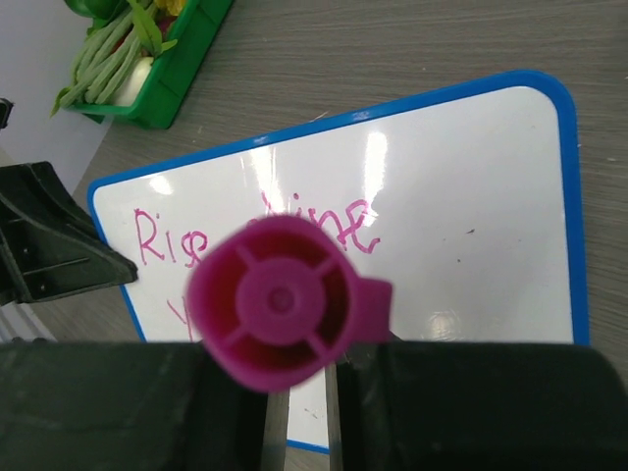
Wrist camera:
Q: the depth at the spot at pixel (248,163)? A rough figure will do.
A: The camera sees the spot at pixel (248,163) at a depth of 21cm.
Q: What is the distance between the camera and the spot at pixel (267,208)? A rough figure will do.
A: In camera coordinates, the spot at pixel (267,208) has a depth of 22cm.
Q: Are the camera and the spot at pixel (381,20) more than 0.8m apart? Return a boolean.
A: False
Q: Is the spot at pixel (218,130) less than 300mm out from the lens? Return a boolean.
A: False
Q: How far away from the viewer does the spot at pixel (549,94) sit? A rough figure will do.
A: The spot at pixel (549,94) lies at roughly 14cm from the camera.
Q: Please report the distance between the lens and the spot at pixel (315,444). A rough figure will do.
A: The distance from the camera to the spot at pixel (315,444) is 26cm.
